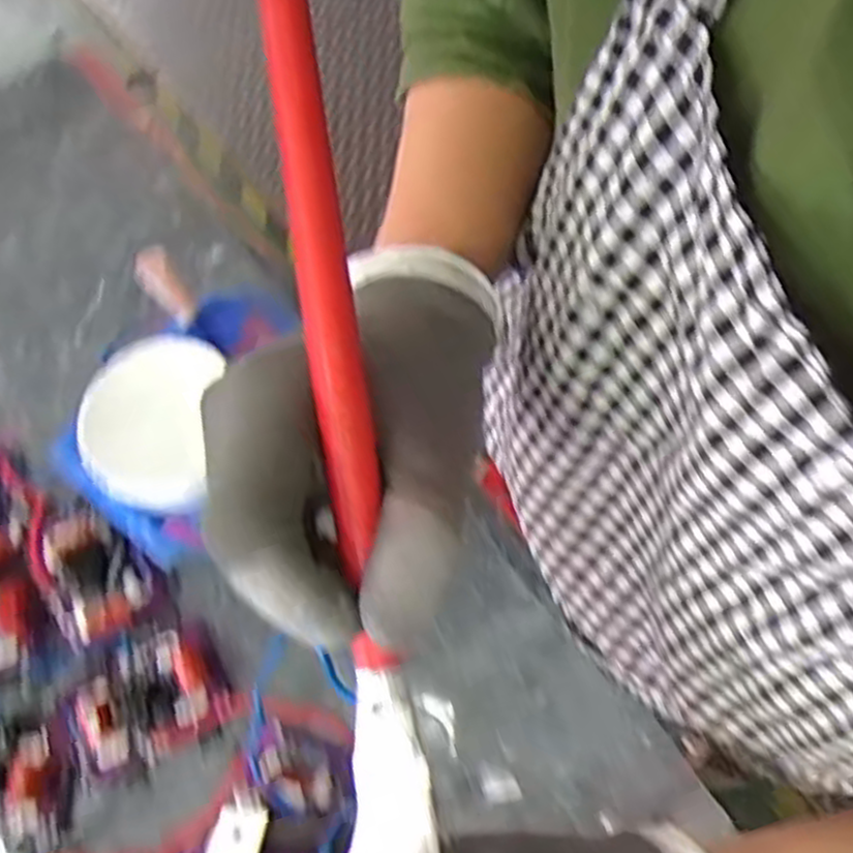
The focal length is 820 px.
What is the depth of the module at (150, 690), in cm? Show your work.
Edges: (68, 735), (225, 671)
Physical span: about 10.4 cm
Span in pixels = sqrt((225 - 68)^2 + (735 - 671)^2) = 170 px
Depth = focal length * physical span / span in pixels = 820 * 10.4 / 170 = 50.2 cm
